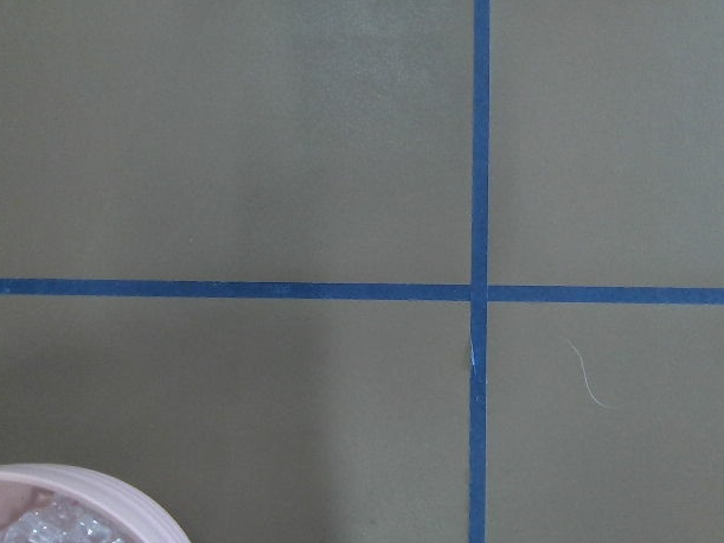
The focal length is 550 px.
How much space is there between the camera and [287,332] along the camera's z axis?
336 millimetres

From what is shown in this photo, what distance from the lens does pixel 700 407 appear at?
1.089ft

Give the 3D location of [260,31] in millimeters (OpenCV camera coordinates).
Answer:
(-64, -150, 344)

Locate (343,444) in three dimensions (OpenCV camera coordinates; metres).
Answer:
(-0.011, 0.105, 0.333)

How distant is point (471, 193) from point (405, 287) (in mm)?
71

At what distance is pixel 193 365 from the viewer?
0.34m

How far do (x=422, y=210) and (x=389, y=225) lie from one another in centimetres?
2.3

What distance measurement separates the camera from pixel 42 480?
0.24m

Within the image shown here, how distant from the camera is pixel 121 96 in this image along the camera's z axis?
1.124ft

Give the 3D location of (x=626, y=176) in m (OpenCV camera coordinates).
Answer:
(0.164, -0.059, 0.338)

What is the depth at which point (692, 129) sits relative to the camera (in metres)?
0.34

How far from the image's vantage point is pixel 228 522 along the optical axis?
33.1 cm

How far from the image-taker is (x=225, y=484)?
0.33 metres

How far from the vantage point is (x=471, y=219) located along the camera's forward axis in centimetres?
33.7

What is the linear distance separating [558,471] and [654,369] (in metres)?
0.09

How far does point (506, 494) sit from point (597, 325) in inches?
4.61

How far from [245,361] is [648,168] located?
276mm

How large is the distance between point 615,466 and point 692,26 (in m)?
0.28
